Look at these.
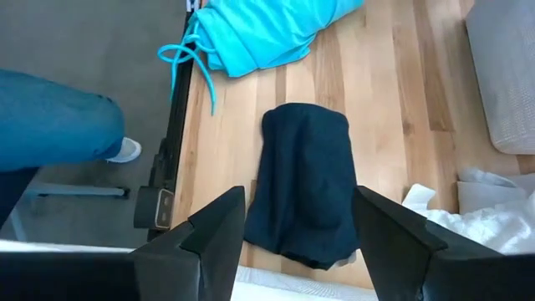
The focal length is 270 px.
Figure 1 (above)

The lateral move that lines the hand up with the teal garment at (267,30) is 1.6 cm to the left.
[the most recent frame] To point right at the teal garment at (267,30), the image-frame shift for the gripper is up.
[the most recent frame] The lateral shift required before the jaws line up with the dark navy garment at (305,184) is 2.9 cm to the right.
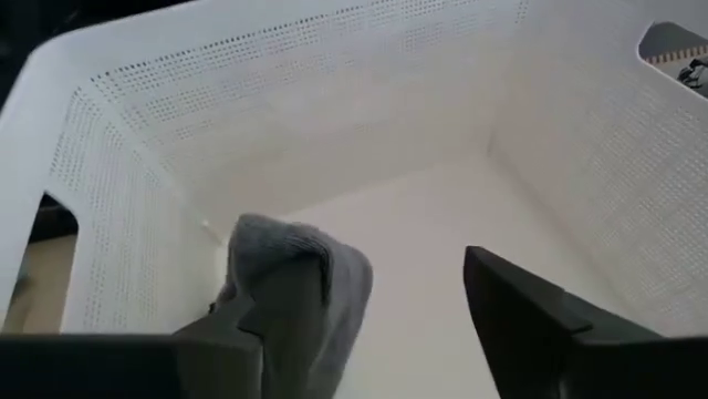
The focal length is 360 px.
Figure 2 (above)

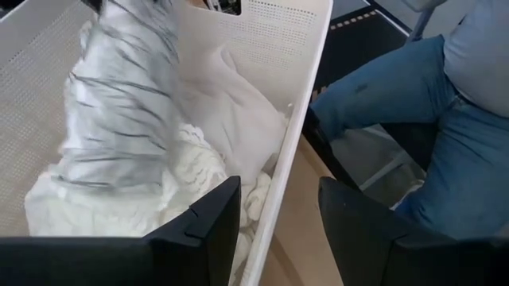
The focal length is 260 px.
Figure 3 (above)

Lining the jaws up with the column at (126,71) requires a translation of 12.3 cm to the left and 4.0 cm up.
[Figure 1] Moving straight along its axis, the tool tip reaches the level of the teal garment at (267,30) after 32.3 cm.
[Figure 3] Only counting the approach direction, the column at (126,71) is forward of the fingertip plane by 13.4 cm.
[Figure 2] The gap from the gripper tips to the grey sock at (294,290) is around 4.1 cm.
